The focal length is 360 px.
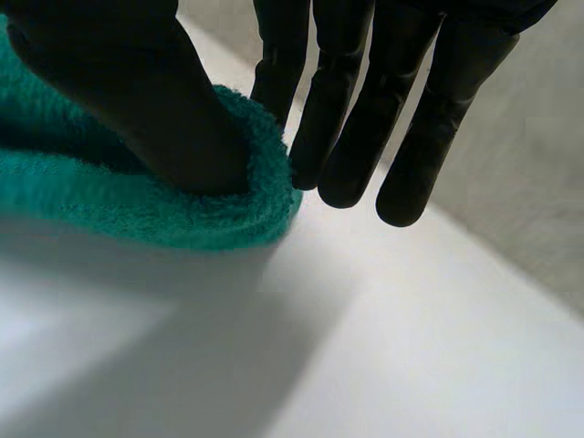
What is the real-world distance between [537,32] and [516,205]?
23.9 cm

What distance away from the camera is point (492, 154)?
0.537 meters

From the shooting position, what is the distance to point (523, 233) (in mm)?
541

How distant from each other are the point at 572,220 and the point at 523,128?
5.86 inches

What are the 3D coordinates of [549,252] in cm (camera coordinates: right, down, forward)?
(38.9, 5.4, 53.0)

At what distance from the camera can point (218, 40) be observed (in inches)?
28.30

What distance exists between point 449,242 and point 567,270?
19.9 cm

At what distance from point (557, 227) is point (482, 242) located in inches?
3.98

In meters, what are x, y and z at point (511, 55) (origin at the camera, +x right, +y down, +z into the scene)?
(0.312, -0.225, 0.499)

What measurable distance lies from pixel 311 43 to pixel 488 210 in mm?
408

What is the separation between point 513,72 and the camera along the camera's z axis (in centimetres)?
50.1

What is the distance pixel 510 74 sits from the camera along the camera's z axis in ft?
1.651

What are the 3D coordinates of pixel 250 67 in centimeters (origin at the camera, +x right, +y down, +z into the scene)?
(-7.3, -28.4, 68.7)

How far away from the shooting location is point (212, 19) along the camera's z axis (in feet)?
2.360

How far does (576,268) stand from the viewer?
51.8cm

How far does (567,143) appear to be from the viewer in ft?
1.607

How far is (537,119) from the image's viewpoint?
19.69 inches

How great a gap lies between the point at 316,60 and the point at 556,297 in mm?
544
